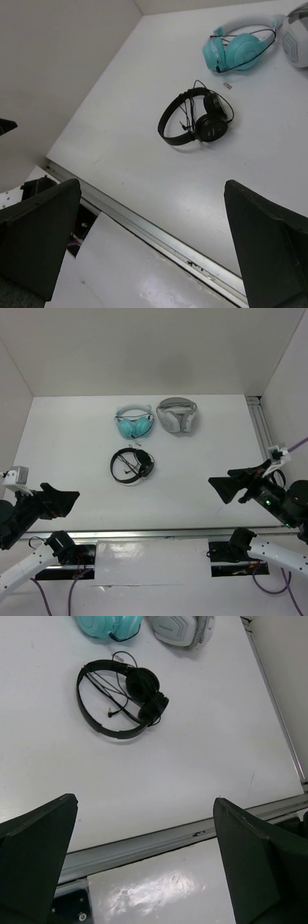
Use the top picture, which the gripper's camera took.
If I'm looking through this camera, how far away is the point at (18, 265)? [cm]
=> 8.8 centimetres
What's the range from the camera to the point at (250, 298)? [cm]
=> 10.6 centimetres
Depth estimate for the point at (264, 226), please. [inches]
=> 3.6 inches
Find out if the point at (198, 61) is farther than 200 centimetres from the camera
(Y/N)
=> N
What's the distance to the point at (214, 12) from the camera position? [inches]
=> 31.6 inches
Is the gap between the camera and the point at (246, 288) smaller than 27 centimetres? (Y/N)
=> Y
